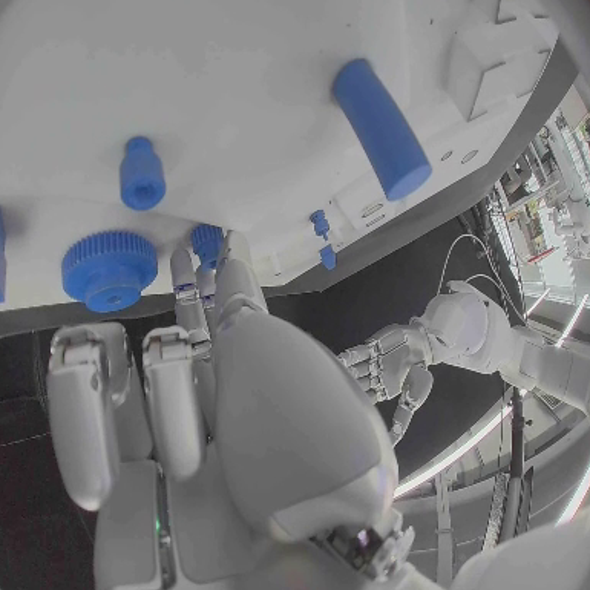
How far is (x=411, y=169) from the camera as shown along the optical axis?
0.060m

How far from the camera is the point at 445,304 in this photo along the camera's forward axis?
0.891 feet

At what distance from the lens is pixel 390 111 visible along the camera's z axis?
63mm

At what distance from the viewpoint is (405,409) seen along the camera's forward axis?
264 millimetres

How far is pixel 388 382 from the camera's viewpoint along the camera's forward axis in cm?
28.9

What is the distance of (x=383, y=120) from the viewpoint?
2.47 inches

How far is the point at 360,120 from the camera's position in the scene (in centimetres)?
6.6

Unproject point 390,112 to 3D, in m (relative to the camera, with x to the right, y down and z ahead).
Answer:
(0.037, -0.054, 0.063)

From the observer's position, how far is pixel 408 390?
26.9cm

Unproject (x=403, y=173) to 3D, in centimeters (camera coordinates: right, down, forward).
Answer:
(3.7, -3.2, 6.0)

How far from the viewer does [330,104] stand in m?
0.076
